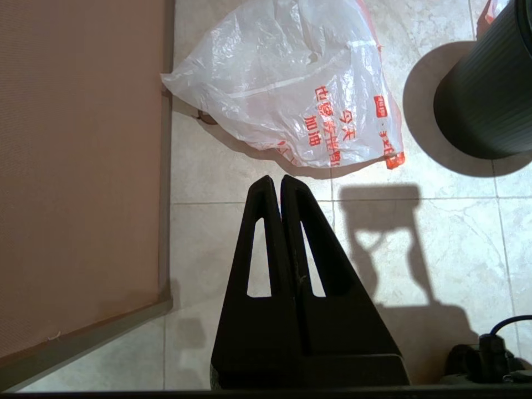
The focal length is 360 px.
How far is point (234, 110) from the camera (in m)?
0.612
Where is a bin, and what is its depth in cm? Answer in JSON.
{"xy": [500, 105], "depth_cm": 52.0}
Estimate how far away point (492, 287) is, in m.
0.638
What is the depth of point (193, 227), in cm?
66.9
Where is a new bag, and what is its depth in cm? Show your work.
Position in the image: (290, 83)
Edges: (164, 84), (386, 84)
Apparent size = 386 - 164 = 222 px
True size ≈ 37.7 cm
Distance from the camera = focal length × true size / apparent size = 360 × 37.7 / 222 = 61.1 cm
